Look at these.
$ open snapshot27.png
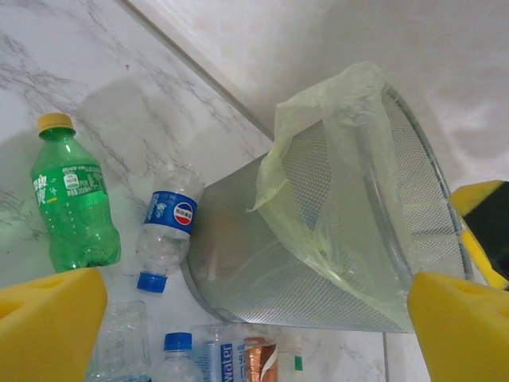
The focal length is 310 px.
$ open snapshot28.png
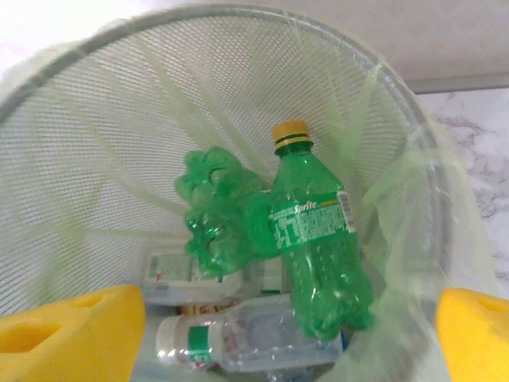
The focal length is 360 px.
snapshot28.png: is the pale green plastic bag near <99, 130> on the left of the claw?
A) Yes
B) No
A
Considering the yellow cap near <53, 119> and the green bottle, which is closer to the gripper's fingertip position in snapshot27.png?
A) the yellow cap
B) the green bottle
B
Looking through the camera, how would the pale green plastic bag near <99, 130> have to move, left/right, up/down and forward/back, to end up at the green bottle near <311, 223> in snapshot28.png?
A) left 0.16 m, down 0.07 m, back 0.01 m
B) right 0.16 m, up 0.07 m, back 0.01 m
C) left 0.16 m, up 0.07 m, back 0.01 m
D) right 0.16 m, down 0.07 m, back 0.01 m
D
